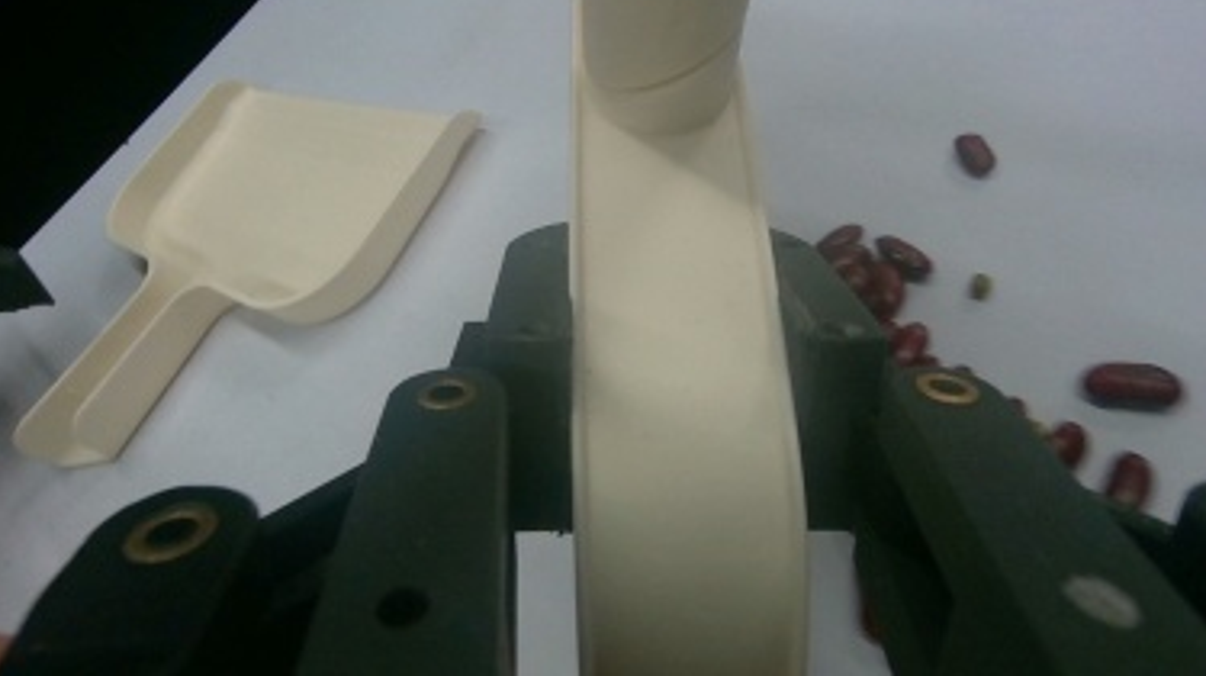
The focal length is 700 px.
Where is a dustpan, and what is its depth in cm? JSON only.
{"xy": [271, 207], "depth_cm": 30.1}
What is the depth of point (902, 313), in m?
0.172
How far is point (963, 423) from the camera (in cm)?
6.8
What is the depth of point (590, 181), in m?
0.094
